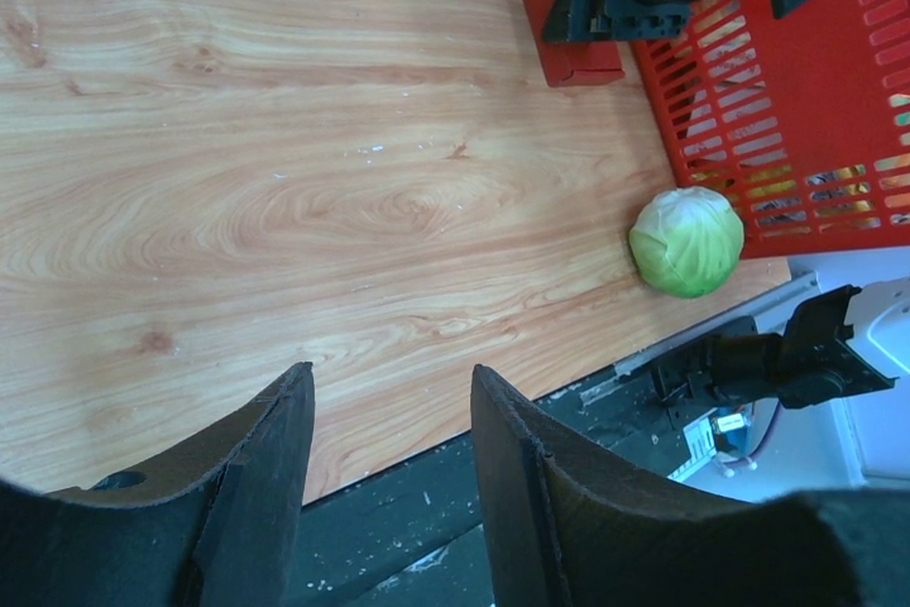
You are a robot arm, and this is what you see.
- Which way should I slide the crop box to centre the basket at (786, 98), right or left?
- right
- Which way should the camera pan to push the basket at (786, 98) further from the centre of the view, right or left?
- left
